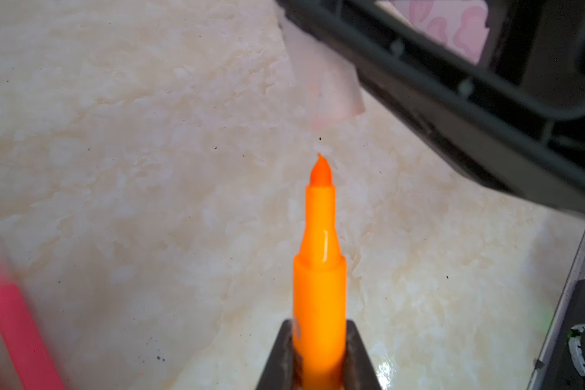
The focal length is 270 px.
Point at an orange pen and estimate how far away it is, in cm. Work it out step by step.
Location: (328, 313)
Endpoints: (293, 289), (346, 289)
Size in the image = 346 - 293 = 53 px
True size ≈ 1.4 cm
Depth = focal length · true size / size in the image = 270 · 1.4 / 53 = 7.1 cm
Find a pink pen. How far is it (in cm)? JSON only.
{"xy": [38, 375], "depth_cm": 17.4}
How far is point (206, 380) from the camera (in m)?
0.20
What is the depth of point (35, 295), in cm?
19.8
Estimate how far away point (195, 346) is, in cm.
21.3
